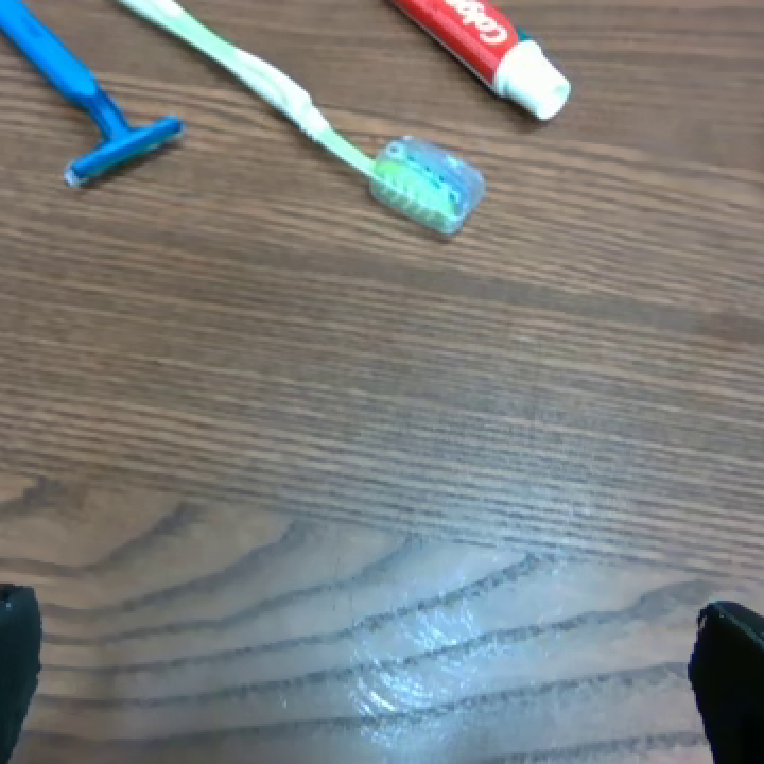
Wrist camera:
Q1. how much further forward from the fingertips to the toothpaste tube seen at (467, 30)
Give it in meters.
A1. 0.228 m

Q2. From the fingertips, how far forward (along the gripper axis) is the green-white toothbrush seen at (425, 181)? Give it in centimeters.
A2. 16.5 cm

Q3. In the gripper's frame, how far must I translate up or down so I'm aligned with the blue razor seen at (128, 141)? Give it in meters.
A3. up 0.044 m

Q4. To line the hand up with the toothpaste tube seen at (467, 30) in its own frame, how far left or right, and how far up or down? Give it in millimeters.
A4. right 41 mm and up 78 mm

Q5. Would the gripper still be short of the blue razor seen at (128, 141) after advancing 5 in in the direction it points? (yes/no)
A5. yes

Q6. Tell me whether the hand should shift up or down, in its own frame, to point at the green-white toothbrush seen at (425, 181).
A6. up

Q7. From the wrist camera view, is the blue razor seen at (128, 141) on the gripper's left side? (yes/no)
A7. yes

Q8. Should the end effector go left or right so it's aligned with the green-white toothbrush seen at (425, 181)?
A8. right

